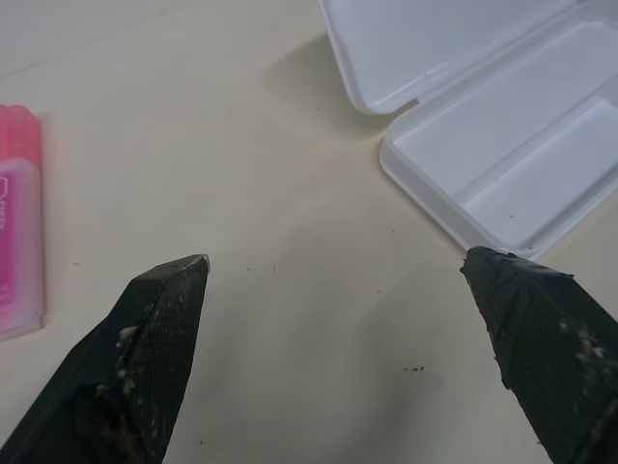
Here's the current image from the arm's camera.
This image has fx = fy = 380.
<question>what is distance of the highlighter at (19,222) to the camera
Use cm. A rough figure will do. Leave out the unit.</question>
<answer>15</answer>
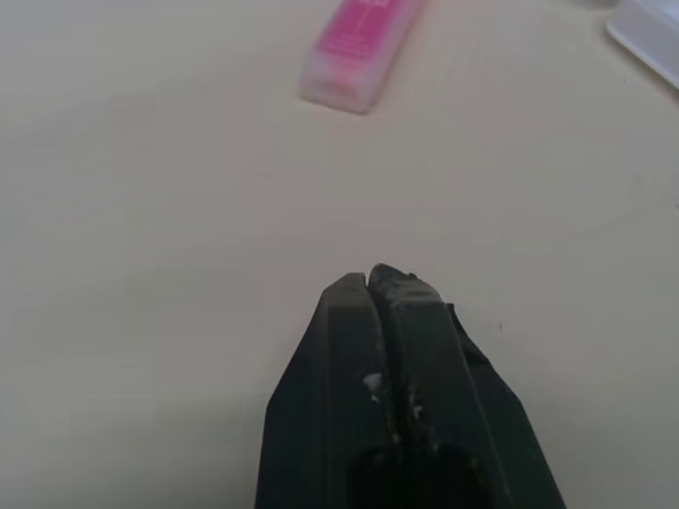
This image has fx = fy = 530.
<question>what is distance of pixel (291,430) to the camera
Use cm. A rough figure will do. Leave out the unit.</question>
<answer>6</answer>
